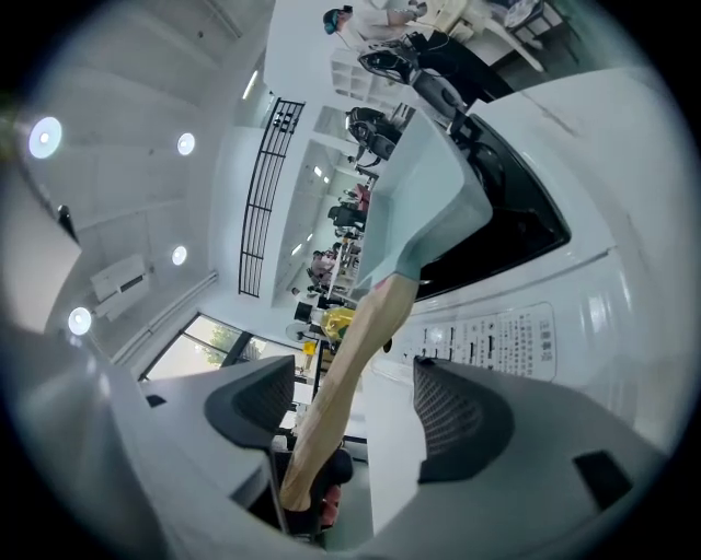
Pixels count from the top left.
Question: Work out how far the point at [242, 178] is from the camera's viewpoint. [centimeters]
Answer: 353.1 centimeters

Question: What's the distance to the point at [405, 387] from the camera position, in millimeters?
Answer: 145 millimeters

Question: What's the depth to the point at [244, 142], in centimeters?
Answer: 312.1 centimeters

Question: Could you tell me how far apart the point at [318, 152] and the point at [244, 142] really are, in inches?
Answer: 79.2 inches

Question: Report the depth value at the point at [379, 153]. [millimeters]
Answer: 2040 millimeters

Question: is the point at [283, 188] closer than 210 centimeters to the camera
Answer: no

